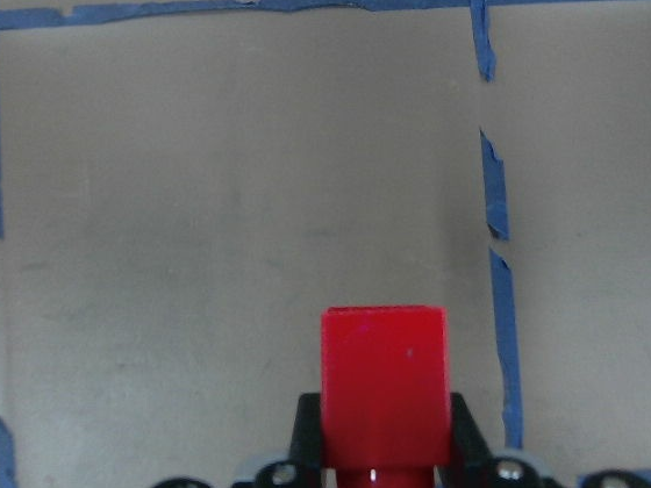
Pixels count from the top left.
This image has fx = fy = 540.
which one is more distant the surface at x=463, y=481 or the surface at x=73, y=486

The surface at x=73, y=486.

Between the surface at x=431, y=94 and the surface at x=351, y=83, how far is it?

3.9 centimeters.

The surface at x=636, y=6 — depth?

25.9 centimeters.

Estimate depth: the surface at x=376, y=164.

25.7 centimeters.

Is the gap between the camera and the surface at x=431, y=94 smaller than 10 centimeters? True or false?

False.

Can you tell how far the surface at x=351, y=83 is from the camera?

25.9 centimeters.

